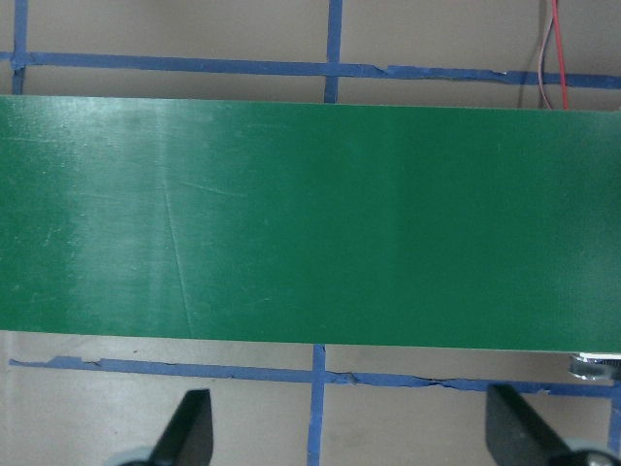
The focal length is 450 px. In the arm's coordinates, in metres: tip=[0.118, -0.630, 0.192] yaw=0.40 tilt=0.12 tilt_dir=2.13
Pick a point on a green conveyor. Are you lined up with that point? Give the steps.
Green conveyor: at (179, 218)
Going straight down, the gripper lands at: (336, 325)
Gap right in the picture ≈ -0.097 m
Gap up in the picture ≈ 0.069 m
Picture right, in the arm's axes = (cos(yaw), sin(yaw)) = (cos(0.40), sin(0.40)) = (0.921, 0.389)
Picture up, in the arm's axes = (-sin(yaw), cos(yaw)) = (-0.389, 0.921)
Move = gap right × picture right + gap up × picture up = -0.097 × (0.921, 0.389) + 0.069 × (-0.389, 0.921) = (-0.116, 0.026) m
Goal = tip + move = (0.118, -0.630) + (-0.116, 0.026) = (0.002, -0.604) m
Length of the move = √((-0.116)² + 0.026²) = 0.119 m
Lined up (within 0.02 m)? 0.119 ≥ 0.02, so no
